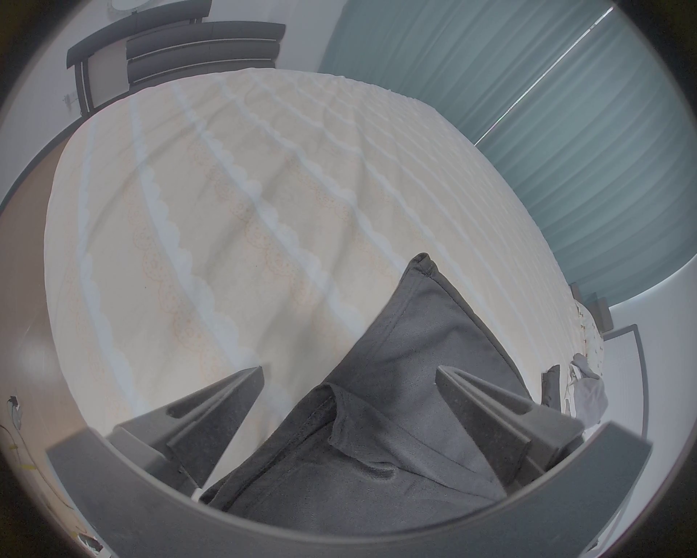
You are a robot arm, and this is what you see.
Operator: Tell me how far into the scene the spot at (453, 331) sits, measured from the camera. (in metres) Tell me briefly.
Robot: The spot at (453, 331) appears at a camera distance of 0.171 metres.
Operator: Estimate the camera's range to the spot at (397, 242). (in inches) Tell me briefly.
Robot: The distance from the camera to the spot at (397, 242) is 7.7 inches.
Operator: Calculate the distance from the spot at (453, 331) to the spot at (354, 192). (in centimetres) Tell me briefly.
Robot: The Euclidean distance from the spot at (453, 331) to the spot at (354, 192) measures 17.9 centimetres.
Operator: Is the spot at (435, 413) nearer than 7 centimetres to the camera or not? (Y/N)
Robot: N
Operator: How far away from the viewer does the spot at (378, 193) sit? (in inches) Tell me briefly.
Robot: Seen from the camera, the spot at (378, 193) lies at a depth of 8.4 inches.
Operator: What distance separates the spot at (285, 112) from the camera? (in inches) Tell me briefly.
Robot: The estimated depth of the spot at (285, 112) from the camera is 8.8 inches.
